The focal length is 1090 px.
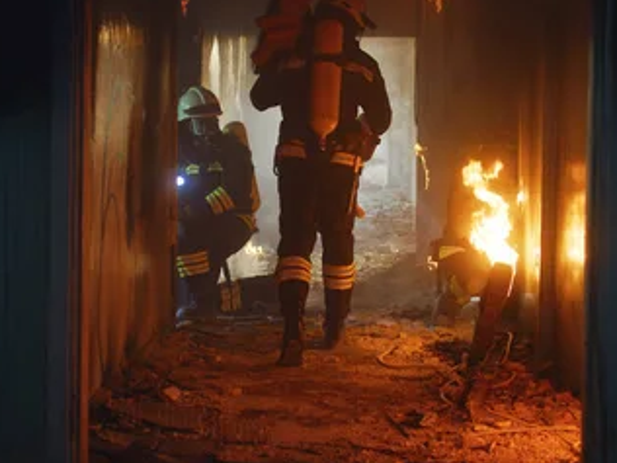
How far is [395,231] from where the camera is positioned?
17.0 m

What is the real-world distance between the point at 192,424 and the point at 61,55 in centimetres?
235

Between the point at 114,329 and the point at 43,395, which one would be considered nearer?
the point at 43,395

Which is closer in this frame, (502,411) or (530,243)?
(502,411)

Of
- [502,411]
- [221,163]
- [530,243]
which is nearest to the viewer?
[502,411]

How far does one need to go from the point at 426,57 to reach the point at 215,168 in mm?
2878

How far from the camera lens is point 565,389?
6.39 metres

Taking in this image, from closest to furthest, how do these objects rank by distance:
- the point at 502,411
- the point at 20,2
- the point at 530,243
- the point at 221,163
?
the point at 20,2
the point at 502,411
the point at 530,243
the point at 221,163

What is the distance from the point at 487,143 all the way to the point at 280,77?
1660 mm

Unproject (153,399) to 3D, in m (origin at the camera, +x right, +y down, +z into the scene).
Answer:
(-0.88, 0.95, 6.11)

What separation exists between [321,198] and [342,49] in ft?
3.33

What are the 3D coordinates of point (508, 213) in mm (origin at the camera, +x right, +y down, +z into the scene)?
(1406, -125, 7745)

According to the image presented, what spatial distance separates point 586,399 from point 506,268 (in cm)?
269

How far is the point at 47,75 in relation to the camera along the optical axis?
396 centimetres

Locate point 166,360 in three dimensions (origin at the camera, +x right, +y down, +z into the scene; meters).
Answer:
(-0.94, 0.85, 7.18)

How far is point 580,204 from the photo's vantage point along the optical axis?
226 inches

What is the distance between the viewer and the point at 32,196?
13.1 feet

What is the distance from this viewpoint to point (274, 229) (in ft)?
52.7

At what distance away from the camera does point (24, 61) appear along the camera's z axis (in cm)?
396

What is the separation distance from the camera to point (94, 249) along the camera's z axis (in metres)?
5.63

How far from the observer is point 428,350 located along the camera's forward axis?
25.3ft

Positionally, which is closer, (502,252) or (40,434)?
(40,434)

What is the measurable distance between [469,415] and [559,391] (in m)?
0.75
